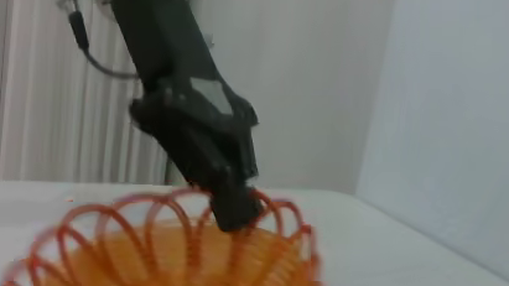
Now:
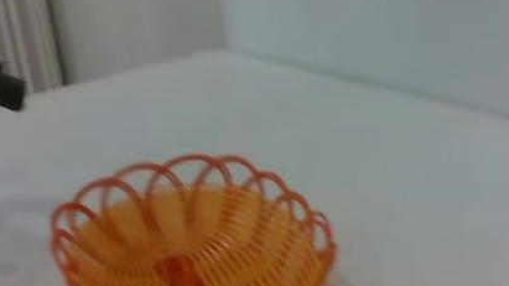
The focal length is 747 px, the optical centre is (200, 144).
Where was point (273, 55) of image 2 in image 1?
[402, 212]
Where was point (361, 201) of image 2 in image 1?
out of view
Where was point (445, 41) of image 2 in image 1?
out of view
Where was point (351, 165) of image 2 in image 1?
out of view
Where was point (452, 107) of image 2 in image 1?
out of view
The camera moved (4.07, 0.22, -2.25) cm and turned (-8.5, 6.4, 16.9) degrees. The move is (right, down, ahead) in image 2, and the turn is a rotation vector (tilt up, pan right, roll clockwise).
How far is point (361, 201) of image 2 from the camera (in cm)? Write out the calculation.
In image 1: out of view, so can't triangulate
Depth ≈ 50.5 cm
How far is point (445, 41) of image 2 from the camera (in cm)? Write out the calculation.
In image 1: out of view, so can't triangulate
Depth ≈ 65.4 cm
